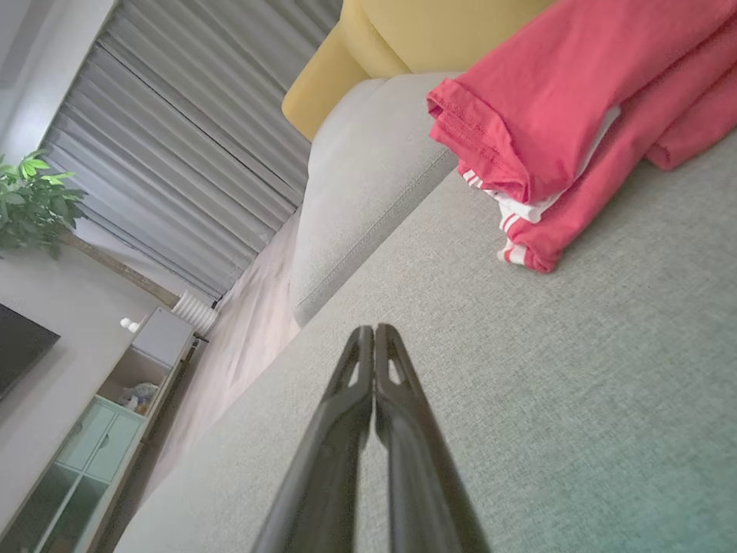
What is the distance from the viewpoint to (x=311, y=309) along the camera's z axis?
66.0cm

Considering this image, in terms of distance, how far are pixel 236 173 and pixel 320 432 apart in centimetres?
378.5

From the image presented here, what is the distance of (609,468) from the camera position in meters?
0.12

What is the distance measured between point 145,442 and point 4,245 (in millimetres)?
1746

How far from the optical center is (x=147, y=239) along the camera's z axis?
370.3cm

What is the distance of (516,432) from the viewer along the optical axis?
0.15 meters

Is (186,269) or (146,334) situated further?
(186,269)

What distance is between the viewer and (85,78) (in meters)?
3.12

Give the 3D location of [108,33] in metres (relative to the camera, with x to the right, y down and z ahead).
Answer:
(-2.018, -1.889, 3.003)

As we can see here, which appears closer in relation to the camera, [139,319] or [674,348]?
[674,348]

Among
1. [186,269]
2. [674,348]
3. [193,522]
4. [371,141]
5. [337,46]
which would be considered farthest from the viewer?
[186,269]

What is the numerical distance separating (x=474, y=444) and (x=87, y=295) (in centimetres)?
350.9

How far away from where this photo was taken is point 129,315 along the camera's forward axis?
3010 millimetres

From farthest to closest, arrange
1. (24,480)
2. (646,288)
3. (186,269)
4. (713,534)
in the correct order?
(186,269), (24,480), (646,288), (713,534)

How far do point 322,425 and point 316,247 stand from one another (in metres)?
0.65

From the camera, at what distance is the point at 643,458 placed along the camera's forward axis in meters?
0.12

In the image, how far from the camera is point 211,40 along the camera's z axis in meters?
3.09

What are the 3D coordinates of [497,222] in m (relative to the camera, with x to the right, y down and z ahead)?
(0.085, -0.036, 0.253)

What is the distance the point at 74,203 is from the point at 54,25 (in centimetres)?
137.6

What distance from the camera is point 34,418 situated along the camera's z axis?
198.3cm

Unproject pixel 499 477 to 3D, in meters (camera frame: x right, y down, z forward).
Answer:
(0.053, 0.081, 0.146)

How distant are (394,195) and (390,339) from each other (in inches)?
20.63

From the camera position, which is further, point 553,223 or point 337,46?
point 337,46
